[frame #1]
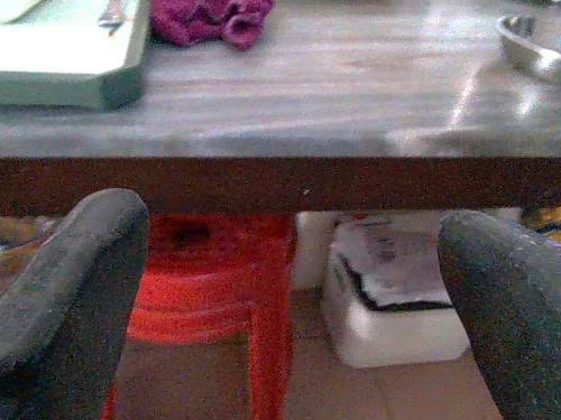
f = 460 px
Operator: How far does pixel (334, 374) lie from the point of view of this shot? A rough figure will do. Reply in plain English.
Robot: From the viewpoint of this photo, pixel (334, 374) is 99cm away.
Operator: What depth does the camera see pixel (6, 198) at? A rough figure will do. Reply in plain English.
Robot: The z-distance from the camera to pixel (6, 198) is 28cm.
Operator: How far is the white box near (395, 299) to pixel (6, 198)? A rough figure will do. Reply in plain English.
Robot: Going straight from the white box near (395, 299) to pixel (6, 198) covers 69cm.
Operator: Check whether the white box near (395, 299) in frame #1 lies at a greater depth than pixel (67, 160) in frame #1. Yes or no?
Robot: Yes
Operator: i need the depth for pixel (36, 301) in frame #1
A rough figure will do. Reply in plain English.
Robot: Pixel (36, 301) in frame #1 has a depth from the camera of 6cm.
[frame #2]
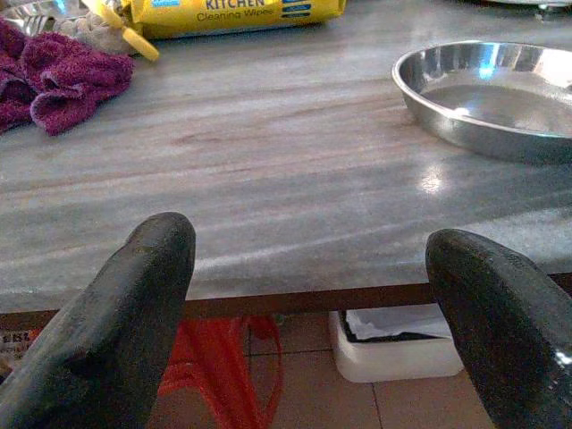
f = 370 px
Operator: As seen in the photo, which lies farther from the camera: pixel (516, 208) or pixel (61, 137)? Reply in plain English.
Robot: Of pixel (516, 208) and pixel (61, 137), the more remote from the camera is pixel (61, 137).
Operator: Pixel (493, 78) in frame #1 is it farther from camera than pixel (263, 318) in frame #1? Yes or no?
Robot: No
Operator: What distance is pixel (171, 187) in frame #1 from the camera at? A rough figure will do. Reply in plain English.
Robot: The camera is separated from pixel (171, 187) in frame #1 by 29cm.
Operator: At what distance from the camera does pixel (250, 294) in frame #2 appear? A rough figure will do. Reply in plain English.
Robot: From the lens, pixel (250, 294) in frame #2 is about 16cm away.
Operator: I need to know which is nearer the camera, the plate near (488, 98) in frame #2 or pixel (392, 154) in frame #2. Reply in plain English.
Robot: Looking at the plate near (488, 98) in frame #2 and pixel (392, 154) in frame #2, the camera sits closer to pixel (392, 154) in frame #2.
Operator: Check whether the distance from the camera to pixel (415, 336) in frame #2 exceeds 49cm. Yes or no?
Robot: Yes
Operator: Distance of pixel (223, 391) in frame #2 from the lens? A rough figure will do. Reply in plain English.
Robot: Looking through the camera, pixel (223, 391) in frame #2 is about 52cm away.
